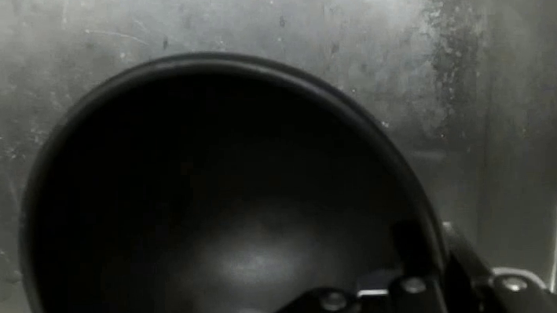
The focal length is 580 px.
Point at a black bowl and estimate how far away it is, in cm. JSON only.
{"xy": [222, 191], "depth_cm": 21.2}
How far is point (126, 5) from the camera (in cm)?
31.0
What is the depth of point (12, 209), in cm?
35.3
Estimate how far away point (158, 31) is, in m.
0.315
